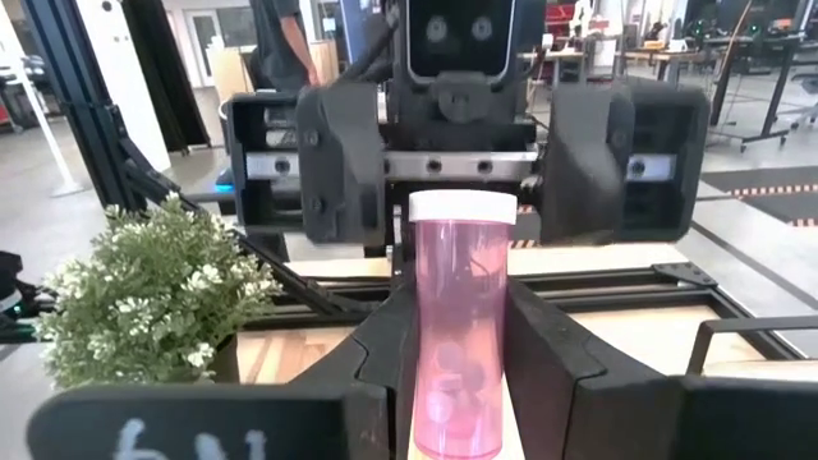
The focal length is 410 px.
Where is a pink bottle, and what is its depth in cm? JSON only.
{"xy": [464, 219], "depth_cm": 9.0}
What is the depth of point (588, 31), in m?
4.671
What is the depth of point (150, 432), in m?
0.036
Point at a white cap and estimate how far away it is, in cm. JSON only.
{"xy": [436, 205], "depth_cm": 9.2}
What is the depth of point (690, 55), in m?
3.966
